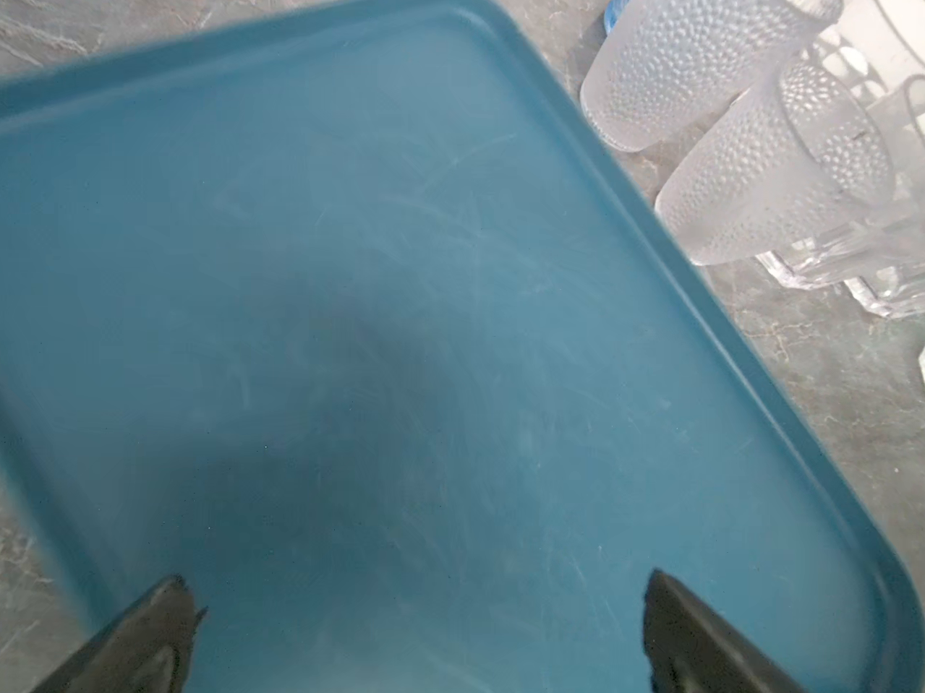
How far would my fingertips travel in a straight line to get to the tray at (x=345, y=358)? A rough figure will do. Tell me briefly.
My estimate: 10 centimetres.

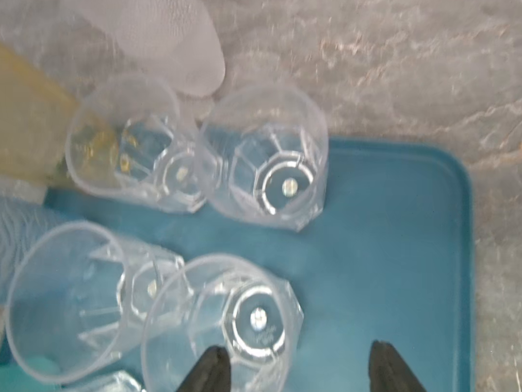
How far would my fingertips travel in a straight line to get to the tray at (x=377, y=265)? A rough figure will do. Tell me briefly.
My estimate: 17 centimetres.

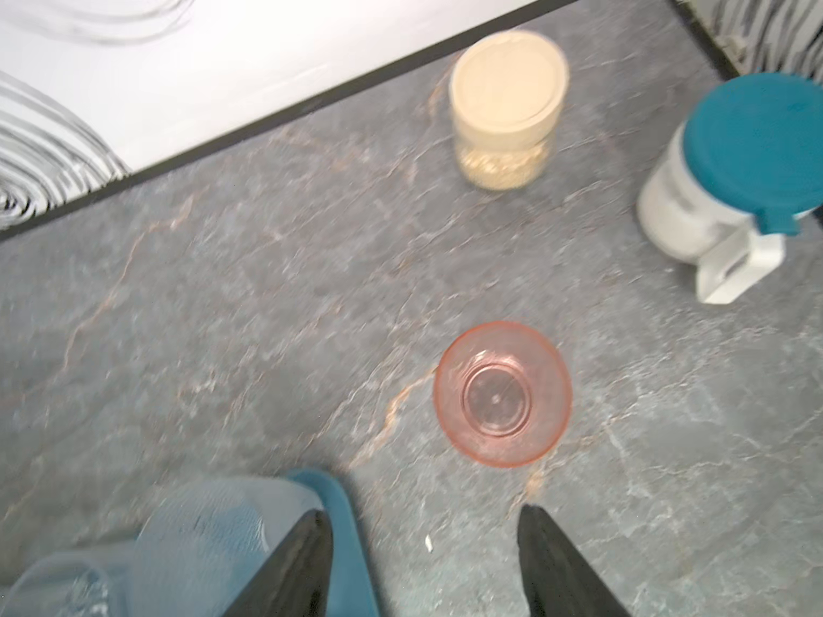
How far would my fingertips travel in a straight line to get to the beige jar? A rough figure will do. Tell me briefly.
My estimate: 26 centimetres.

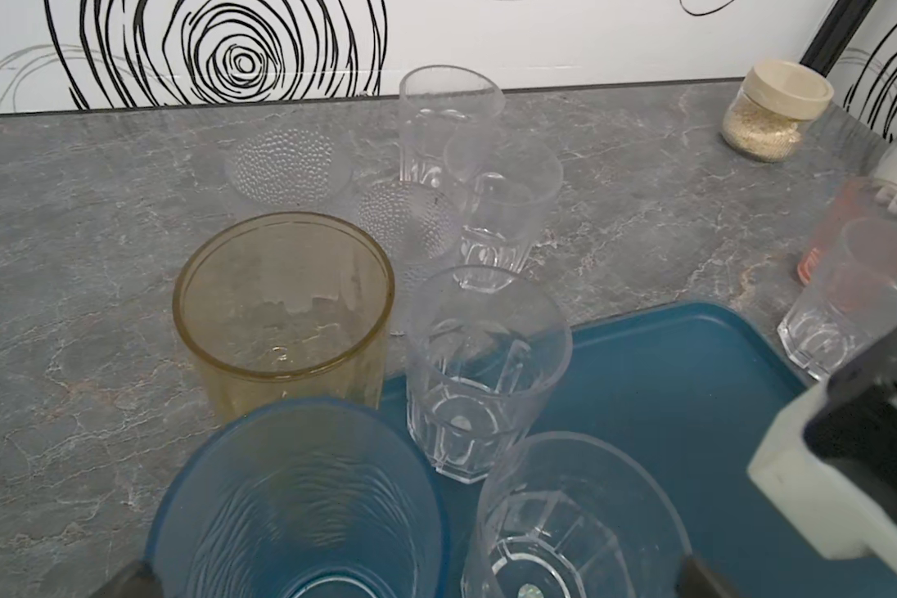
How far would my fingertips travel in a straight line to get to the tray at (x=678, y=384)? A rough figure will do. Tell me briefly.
My estimate: 34 centimetres.

